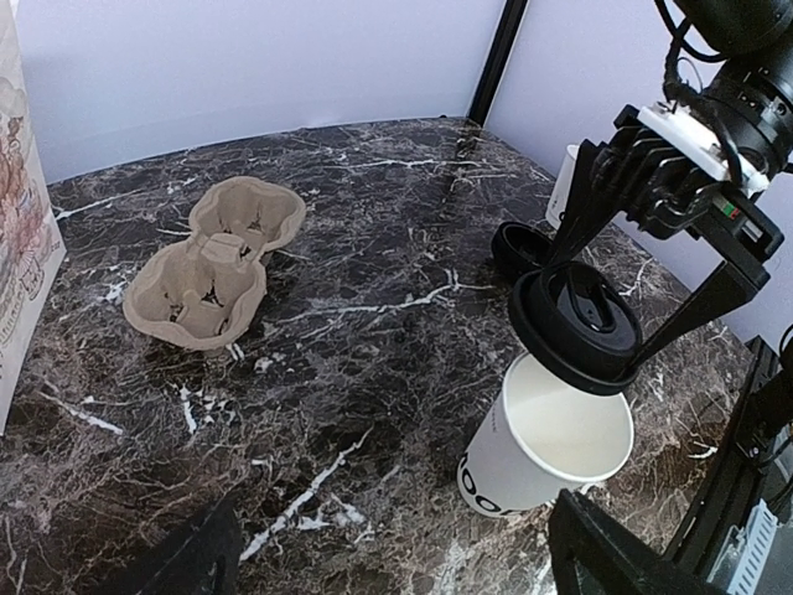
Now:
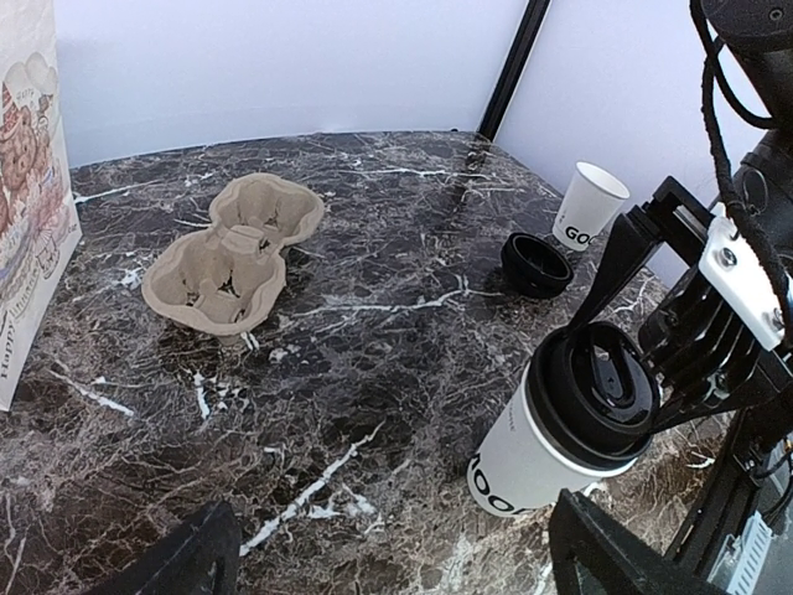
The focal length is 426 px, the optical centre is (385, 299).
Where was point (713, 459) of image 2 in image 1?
[715, 448]
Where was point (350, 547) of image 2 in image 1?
[340, 557]
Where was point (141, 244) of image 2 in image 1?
[125, 257]
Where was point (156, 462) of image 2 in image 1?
[146, 480]
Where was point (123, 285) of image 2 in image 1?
[108, 301]
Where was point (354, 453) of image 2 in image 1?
[342, 461]
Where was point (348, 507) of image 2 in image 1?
[337, 517]
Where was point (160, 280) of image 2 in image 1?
[141, 296]
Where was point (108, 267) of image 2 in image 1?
[93, 283]
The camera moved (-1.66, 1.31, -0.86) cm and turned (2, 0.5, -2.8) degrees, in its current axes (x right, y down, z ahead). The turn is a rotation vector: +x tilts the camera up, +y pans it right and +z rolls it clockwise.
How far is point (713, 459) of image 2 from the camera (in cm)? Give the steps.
Match in image 1: (715, 448)
Lens distortion: too large to triangulate
Depth ≈ 35.6 cm
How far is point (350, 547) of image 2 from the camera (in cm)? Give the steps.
Match in image 1: (340, 557)
Lens distortion: too large to triangulate
Depth ≈ 23.8 cm
